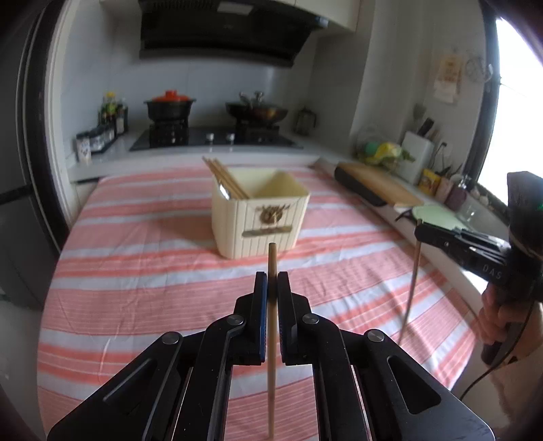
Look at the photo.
Distance between point <112, 126> and point <245, 93> please
Report lengths in centimetres.

78.1 centimeters

Give me the depth of point <113, 303>. Report lengths in centimetres.

24.3 centimeters

Where along the depth axis is point <245, 93>, counting from the camera in centimetres?

108.1 centimeters

From the camera, how far is point <194, 66> in centimetres?

87.3 centimeters

Judging from the image, how far is point <419, 321> from point <355, 177> in centimetres?

53.1 centimeters

distance from camera to point <112, 126> in centimetres?

71.7 centimeters

